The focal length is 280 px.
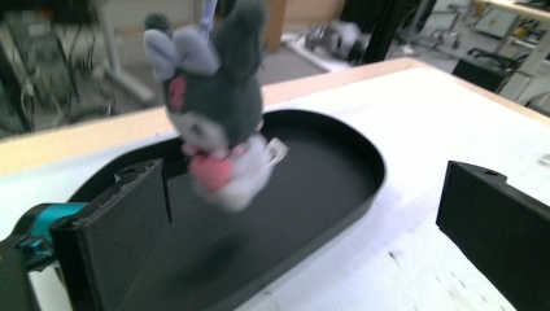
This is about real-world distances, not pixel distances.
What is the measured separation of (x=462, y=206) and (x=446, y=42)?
14.210 ft

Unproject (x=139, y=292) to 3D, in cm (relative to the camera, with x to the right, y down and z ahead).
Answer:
(-9.2, 9.2, 18.9)

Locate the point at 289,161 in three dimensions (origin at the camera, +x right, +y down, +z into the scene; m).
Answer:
(0.016, 0.006, 0.318)

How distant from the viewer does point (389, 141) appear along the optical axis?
1.247 ft

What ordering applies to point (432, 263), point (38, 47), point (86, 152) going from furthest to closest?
point (38, 47) → point (86, 152) → point (432, 263)

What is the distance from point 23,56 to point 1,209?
134.9 centimetres

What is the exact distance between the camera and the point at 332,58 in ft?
8.104

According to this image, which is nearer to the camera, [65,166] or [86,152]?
[65,166]

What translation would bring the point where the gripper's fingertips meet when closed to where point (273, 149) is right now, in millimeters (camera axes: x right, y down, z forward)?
(-12, -14, 212)

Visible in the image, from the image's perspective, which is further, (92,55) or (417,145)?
(92,55)

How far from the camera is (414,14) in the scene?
3243mm

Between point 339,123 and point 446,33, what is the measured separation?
4056mm

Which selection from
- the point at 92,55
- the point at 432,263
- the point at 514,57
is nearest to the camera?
the point at 432,263

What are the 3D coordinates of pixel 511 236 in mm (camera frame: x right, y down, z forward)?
(58, 20, 68)

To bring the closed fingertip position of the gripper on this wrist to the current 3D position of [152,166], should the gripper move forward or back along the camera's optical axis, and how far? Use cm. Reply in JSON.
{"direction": "back", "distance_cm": 2.9}

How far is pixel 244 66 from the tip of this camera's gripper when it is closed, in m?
0.082

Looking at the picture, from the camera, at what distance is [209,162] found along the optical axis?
18.1cm

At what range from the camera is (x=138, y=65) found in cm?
187.5

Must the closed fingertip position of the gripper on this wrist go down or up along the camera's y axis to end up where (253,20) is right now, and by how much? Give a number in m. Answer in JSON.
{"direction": "up", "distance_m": 0.080}

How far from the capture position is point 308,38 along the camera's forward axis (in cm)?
258.5

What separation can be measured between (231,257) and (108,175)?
12.1 centimetres

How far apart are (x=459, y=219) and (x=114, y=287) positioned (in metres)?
0.096

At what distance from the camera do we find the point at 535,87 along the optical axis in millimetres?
1654

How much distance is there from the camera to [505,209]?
7.0 cm

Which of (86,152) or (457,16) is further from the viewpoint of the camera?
(457,16)

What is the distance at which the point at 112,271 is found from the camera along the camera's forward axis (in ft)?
0.201

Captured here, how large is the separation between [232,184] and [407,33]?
12.563ft
